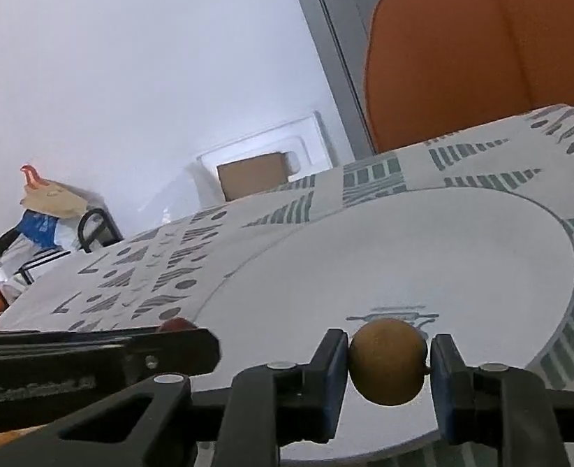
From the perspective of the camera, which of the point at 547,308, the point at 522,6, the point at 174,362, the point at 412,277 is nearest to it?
the point at 174,362

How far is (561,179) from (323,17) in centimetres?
140.8

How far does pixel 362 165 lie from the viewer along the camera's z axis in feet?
1.70

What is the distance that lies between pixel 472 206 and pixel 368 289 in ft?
0.26

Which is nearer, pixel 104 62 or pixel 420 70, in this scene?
pixel 420 70

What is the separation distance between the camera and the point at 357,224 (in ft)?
1.09

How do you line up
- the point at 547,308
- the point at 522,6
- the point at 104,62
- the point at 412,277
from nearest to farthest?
the point at 547,308, the point at 412,277, the point at 522,6, the point at 104,62

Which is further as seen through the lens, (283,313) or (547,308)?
(283,313)

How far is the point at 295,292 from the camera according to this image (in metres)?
0.32

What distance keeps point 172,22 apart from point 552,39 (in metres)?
1.36

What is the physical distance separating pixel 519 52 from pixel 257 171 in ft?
3.96

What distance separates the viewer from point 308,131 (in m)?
1.75

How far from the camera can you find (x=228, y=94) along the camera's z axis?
1759 millimetres

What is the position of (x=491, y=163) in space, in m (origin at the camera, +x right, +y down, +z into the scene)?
(0.165, -0.058, 0.399)

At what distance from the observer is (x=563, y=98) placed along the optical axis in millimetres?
664

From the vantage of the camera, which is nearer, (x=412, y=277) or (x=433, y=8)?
(x=412, y=277)

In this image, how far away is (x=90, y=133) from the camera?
1.91 meters

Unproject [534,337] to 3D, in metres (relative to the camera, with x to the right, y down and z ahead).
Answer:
(0.096, 0.042, 0.185)

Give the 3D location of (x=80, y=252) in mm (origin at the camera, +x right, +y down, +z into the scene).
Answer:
(-775, 71, 1838)

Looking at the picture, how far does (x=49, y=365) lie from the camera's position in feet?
0.40

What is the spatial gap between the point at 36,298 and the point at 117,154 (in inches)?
56.57

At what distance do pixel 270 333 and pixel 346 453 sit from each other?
0.431 feet

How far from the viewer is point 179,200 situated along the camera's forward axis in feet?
5.78
